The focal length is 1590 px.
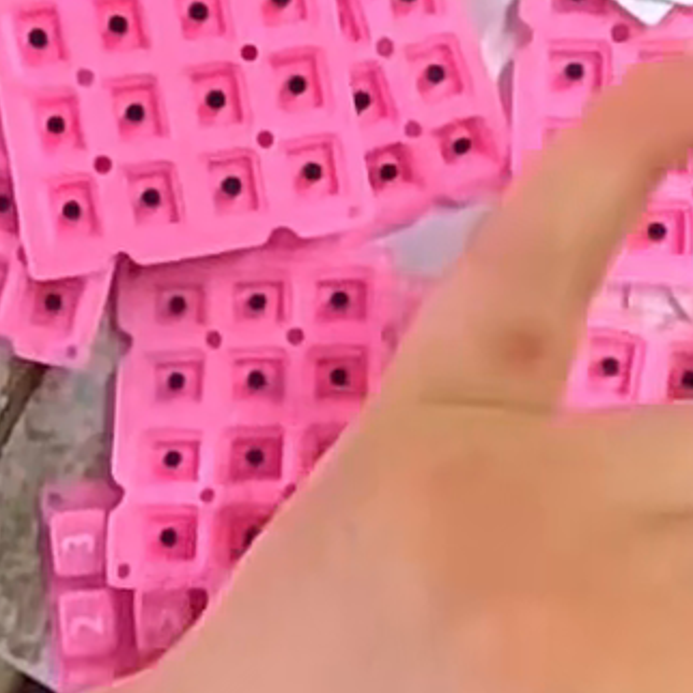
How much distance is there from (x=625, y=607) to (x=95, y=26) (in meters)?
0.144

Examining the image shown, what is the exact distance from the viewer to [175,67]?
0.868 ft

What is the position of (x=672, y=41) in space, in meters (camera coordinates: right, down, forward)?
(0.056, -0.053, 0.274)

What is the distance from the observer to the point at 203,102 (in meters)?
0.267

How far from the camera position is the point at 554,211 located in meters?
0.187

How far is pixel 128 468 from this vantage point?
285 millimetres

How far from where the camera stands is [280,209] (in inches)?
10.59

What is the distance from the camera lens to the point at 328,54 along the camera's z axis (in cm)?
26.6

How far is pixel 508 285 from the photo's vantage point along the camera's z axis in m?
0.188

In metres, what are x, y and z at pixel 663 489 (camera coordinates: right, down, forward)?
(0.036, 0.016, 0.182)

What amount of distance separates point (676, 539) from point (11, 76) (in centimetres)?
14.5

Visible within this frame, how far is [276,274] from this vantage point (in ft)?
0.941

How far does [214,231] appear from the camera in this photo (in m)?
0.270

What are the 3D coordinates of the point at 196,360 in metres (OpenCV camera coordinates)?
(-0.027, 0.002, 0.288)
